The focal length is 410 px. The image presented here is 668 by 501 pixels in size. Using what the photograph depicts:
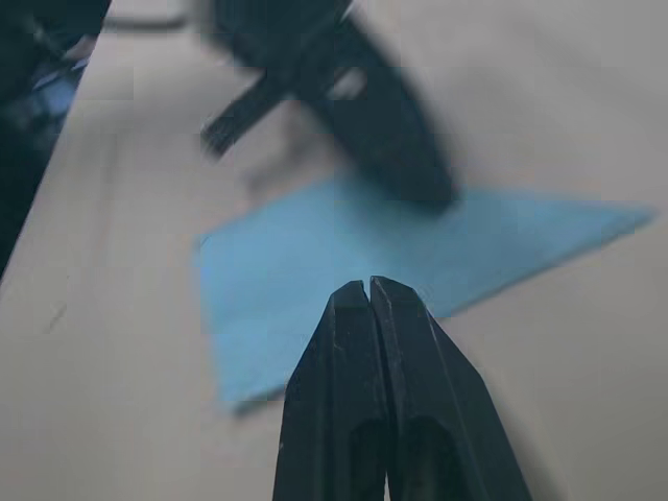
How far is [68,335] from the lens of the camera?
15.6 centimetres

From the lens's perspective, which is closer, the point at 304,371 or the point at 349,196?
the point at 304,371

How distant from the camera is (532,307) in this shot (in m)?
0.114

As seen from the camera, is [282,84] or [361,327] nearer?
[361,327]

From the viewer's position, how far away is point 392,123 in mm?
138

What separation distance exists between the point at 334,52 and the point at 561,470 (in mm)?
136

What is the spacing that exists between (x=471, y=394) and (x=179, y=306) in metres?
0.115

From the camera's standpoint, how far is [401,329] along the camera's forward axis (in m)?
0.071

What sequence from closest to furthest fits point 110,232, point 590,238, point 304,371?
1. point 304,371
2. point 590,238
3. point 110,232

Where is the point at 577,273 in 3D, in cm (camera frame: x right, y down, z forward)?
(7.0, 0.8, 11.6)

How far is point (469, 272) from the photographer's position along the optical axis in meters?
0.125

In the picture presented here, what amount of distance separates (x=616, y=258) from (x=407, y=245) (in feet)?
0.197

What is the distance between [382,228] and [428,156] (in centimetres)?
2.9

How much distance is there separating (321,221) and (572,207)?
0.084 m

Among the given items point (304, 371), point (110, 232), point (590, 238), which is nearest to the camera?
point (304, 371)

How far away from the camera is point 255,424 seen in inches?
4.43

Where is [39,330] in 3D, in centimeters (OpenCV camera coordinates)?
(-11.8, 3.3, 16.1)

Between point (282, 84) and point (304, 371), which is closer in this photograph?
point (304, 371)

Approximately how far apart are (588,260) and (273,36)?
0.392 feet

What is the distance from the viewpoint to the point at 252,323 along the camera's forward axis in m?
0.133

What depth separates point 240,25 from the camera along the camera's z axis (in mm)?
130

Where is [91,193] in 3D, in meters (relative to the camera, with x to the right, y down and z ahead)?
(-0.123, -0.027, 0.204)

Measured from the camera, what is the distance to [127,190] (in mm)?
196
